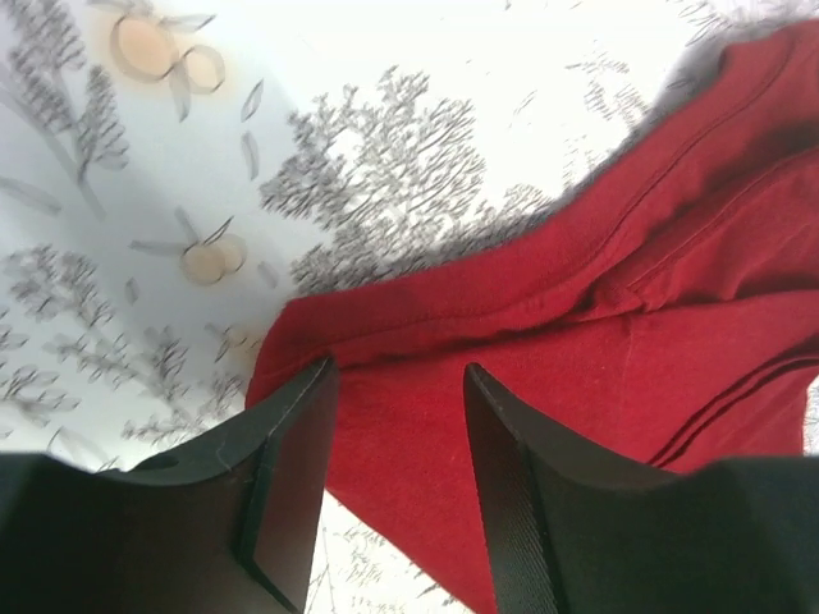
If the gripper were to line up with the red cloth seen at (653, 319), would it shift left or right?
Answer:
Easy: right.
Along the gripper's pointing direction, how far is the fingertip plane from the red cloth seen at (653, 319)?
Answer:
Still 0.031 m.
